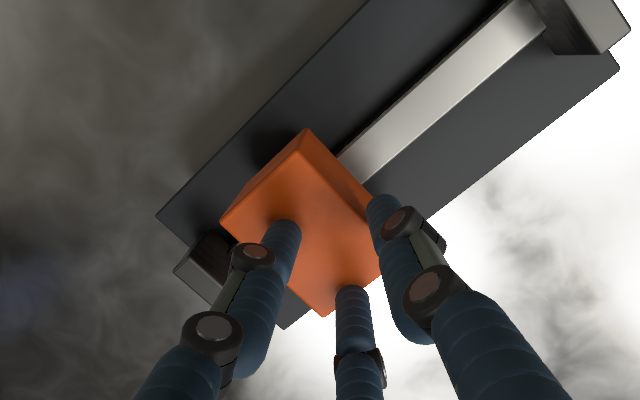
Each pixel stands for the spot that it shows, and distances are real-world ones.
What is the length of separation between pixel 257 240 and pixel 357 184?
0.067m

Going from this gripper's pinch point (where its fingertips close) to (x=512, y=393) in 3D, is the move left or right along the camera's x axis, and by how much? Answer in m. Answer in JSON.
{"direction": "right", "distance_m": 0.020}

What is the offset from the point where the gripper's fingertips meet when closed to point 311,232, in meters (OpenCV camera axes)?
(-0.012, -0.012, 0.011)

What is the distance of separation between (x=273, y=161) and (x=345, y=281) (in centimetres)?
7.0

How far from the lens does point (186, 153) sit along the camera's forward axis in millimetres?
306

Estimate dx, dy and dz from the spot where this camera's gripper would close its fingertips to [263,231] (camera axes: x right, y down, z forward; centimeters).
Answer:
(-3.3, -1.2, 1.2)

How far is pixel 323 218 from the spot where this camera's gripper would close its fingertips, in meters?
0.021

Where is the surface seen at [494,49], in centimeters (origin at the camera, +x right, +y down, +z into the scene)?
(8.8, -7.6, 19.8)

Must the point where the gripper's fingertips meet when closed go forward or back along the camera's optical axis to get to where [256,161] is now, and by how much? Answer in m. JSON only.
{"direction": "forward", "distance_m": 0.073}

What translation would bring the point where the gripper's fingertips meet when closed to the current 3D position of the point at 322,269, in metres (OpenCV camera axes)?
(-0.007, 0.006, 0.017)

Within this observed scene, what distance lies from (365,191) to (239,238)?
0.256 feet

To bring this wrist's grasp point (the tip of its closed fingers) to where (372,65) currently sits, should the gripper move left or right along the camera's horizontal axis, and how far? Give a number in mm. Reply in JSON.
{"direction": "right", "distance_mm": 21}

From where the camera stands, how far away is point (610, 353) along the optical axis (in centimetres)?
35.0

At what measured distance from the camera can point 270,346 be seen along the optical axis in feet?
1.200

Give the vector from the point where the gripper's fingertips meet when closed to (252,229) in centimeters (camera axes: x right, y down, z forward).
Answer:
(-3.8, -1.3, 1.2)

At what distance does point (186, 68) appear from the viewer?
28.4 cm

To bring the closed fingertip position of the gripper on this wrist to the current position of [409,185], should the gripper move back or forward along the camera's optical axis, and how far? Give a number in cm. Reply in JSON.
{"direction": "forward", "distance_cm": 7.4}

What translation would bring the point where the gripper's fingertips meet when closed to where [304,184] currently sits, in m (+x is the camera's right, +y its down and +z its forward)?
(-0.015, -0.033, 0.003)

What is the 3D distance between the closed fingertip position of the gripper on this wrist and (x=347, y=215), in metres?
0.021

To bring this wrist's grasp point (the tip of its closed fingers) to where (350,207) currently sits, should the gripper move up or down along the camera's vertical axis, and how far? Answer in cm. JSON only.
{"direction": "up", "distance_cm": 2.3}
